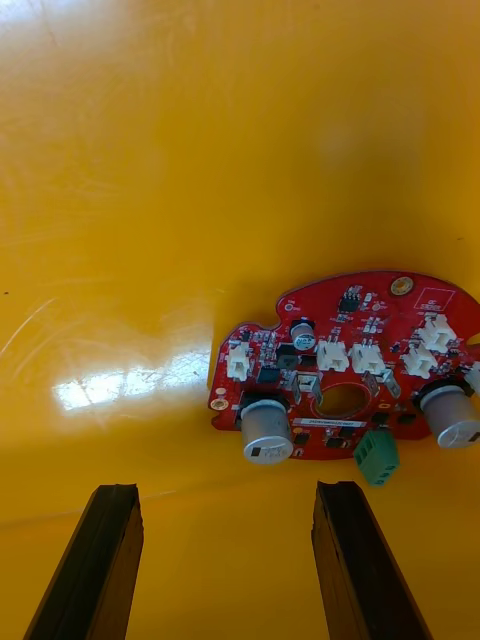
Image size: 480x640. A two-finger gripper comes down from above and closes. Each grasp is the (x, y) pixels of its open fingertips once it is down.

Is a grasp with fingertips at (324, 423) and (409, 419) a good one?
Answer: No

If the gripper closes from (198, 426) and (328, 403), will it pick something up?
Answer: Yes

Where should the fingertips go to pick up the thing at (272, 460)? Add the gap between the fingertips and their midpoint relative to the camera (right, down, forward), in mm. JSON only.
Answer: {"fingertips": [[207, 426], [319, 411]], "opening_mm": 38, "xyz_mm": [11, 37, 133]}

